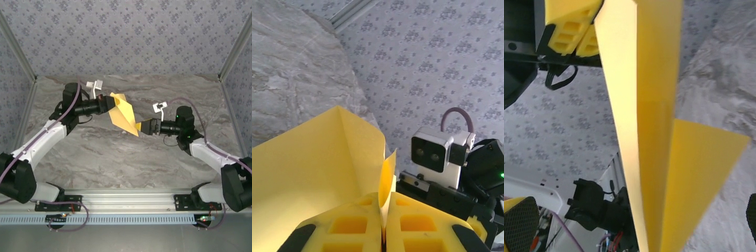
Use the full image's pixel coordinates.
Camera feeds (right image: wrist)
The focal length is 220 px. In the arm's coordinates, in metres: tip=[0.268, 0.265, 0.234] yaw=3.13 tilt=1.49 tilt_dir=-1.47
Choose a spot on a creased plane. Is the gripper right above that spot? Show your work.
Creased plane: at (651, 100)
Spot straight below the gripper: (643, 205)
Offset right in the image ≈ 0.033 m
Offset up in the image ≈ 0.022 m
Image right, in the arm's axes = (cos(yaw), sin(yaw)) = (cos(3.13), sin(3.13)) = (-1.000, 0.012)
Image up, in the arm's axes = (-sin(yaw), cos(yaw)) = (-0.012, -1.000)
Move = offset right × image right + offset up × image up = 0.033 × (-1.000, 0.012) + 0.022 × (-0.012, -1.000) = (-0.033, -0.022) m
Goal = tip + move = (0.268, 0.265) + (-0.033, -0.022) = (0.235, 0.243) m
Distance to move = √((-0.033)² + (-0.022)²) = 0.040 m
Lined up (within 0.02 m)? 0.040 ≥ 0.02, so no
